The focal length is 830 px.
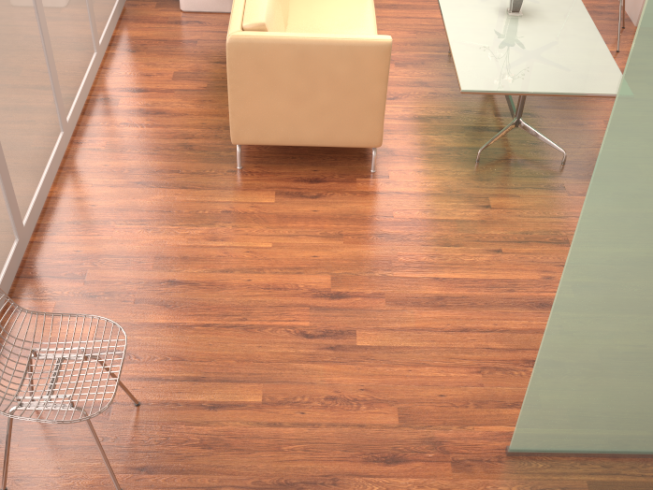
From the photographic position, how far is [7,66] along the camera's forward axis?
4.05 metres

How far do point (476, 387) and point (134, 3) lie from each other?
14.8ft

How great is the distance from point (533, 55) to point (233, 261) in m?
2.14

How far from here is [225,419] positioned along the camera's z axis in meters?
3.41

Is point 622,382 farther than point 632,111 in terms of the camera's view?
Yes

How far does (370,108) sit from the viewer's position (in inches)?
184

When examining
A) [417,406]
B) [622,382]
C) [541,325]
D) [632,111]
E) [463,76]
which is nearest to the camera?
[632,111]

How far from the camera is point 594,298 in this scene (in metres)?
2.79

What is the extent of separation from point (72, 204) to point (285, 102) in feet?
4.24

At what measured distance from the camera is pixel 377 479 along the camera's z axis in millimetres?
3190

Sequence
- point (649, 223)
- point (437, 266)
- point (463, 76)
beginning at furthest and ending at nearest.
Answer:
point (463, 76) → point (437, 266) → point (649, 223)

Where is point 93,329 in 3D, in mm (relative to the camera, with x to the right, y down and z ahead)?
(-1082, 392, 3809)

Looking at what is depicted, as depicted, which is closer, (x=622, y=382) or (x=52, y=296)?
(x=622, y=382)

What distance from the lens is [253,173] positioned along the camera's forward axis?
4.88 metres

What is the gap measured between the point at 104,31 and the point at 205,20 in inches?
33.1

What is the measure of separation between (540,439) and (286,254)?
5.44 ft

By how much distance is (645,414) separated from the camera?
316cm

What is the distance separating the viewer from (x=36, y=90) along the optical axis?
447 centimetres

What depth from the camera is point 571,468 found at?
10.7 ft

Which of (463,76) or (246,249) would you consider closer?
(246,249)

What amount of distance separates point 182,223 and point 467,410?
1.88 m

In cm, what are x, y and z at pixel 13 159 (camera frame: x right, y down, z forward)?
(-152, -41, 409)

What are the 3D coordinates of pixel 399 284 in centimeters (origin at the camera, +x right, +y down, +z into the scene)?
(36, 20, 414)
